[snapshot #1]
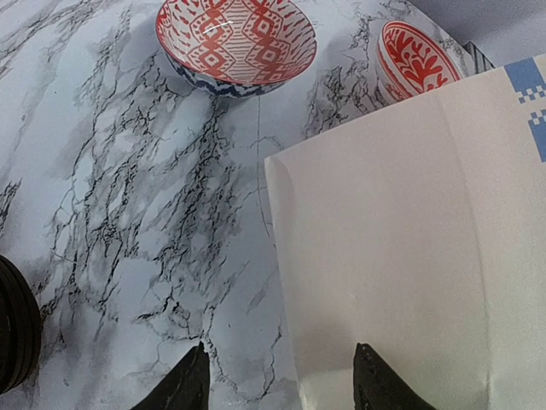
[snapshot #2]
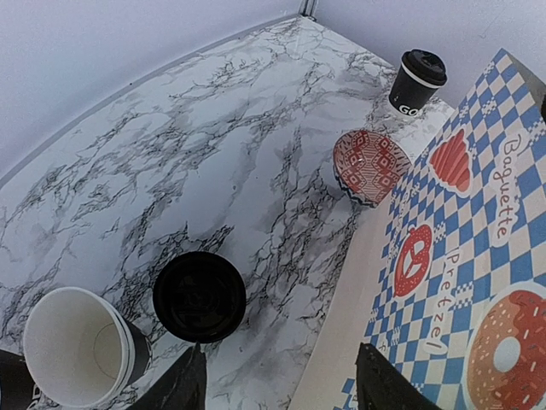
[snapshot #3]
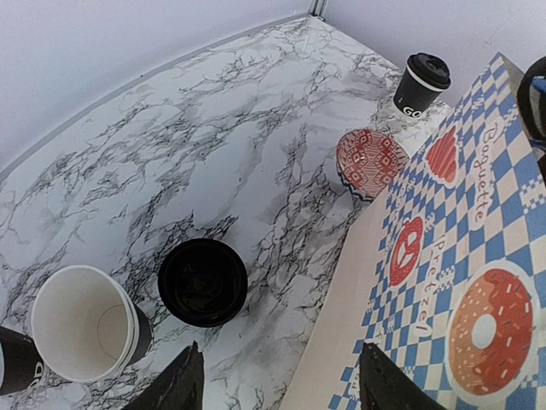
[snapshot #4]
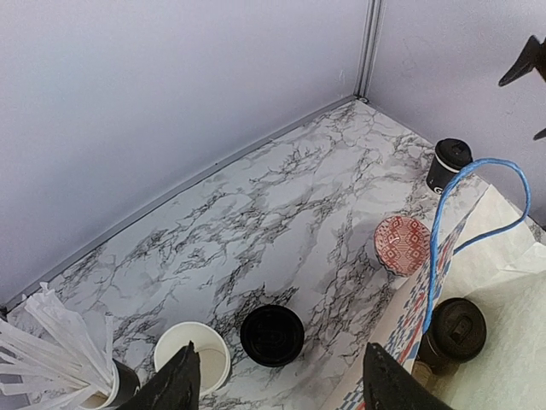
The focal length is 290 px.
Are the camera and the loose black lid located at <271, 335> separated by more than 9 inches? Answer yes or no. Yes.
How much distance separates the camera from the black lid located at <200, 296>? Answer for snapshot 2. 10.7 inches.
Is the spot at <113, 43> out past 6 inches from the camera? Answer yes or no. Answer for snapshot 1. Yes.
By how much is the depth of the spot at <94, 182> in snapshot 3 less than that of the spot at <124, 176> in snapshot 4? 6.3 inches.
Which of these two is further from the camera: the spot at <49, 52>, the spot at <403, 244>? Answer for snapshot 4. The spot at <403, 244>.
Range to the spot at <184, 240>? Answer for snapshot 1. 7.2 inches.
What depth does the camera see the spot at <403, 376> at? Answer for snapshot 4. 2.6 inches.
